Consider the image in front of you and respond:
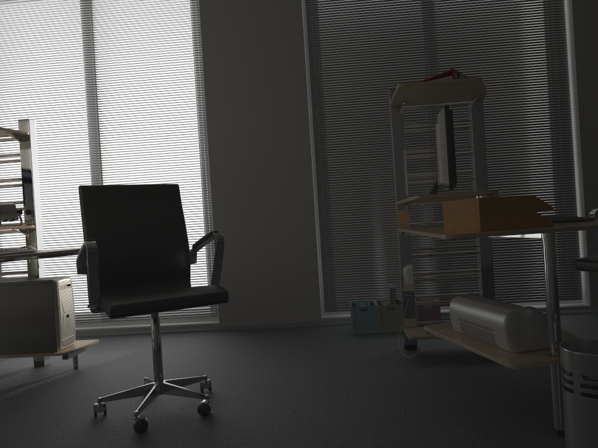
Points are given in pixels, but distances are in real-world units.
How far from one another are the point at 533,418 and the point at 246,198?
2612 mm

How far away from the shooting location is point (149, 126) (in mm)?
4274

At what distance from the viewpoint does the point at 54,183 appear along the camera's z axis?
13.8 ft

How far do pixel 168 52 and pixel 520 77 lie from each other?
9.16 feet

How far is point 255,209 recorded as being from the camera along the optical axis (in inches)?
158

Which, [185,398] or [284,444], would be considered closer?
[284,444]

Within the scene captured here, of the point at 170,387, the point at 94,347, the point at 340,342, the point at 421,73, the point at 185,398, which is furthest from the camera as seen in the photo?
the point at 421,73

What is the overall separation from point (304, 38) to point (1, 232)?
2.60 m

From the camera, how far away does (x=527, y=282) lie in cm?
394

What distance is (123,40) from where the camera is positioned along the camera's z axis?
13.7ft

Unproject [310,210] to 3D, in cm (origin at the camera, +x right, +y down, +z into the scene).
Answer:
(9, -11, 399)

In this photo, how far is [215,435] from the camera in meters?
2.00

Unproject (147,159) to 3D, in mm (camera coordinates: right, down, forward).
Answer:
(-1216, -518, 4154)

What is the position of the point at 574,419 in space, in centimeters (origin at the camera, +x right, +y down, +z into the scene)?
(82, 59, 155)

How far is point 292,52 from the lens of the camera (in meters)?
4.00

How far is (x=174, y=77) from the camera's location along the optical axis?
13.6ft

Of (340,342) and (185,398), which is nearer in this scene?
(185,398)

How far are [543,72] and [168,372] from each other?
342cm

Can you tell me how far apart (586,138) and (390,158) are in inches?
56.3

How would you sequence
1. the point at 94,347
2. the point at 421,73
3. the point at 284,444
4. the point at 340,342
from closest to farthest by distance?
the point at 284,444 < the point at 340,342 < the point at 94,347 < the point at 421,73

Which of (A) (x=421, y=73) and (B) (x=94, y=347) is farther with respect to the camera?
(A) (x=421, y=73)

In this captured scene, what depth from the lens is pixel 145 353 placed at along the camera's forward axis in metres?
3.43

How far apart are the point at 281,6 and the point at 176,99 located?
1.12 meters
